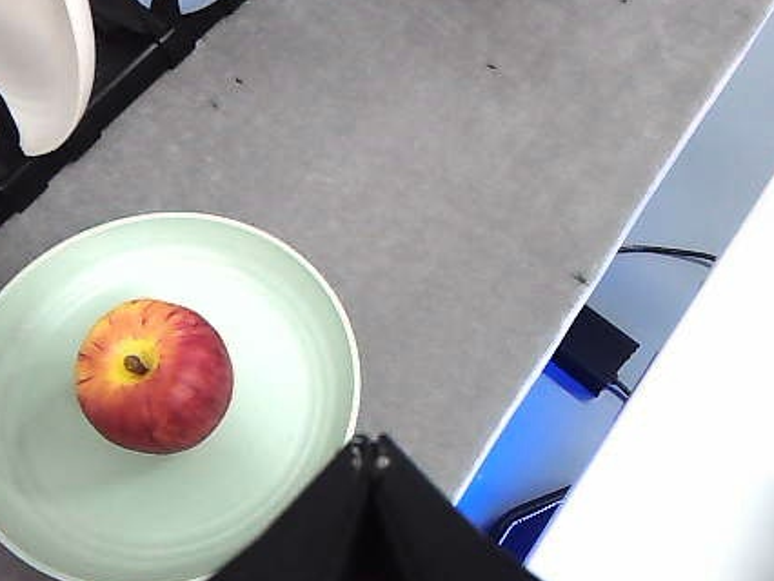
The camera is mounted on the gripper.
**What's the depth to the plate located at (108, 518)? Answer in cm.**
The camera is 40 cm from the plate located at (108, 518).

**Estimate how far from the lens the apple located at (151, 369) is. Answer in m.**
0.37 m, roughly.

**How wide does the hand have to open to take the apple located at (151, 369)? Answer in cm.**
About 7 cm, judging by the image.

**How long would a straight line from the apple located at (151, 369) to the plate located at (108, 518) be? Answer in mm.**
Roughly 90 mm in a straight line.

